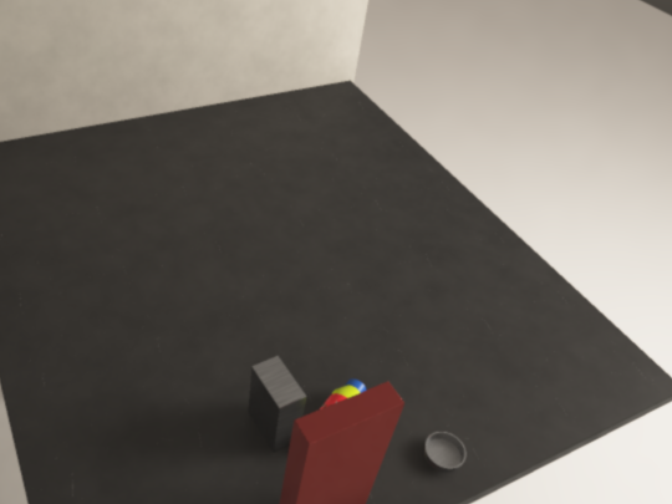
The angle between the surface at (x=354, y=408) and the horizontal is 0 degrees.
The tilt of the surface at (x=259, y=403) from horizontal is 90 degrees.
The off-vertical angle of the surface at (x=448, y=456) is 90 degrees.
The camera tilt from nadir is 48 degrees.
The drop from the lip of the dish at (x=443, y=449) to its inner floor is 0.5 inches.
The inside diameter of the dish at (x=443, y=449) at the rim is 2.1 inches.
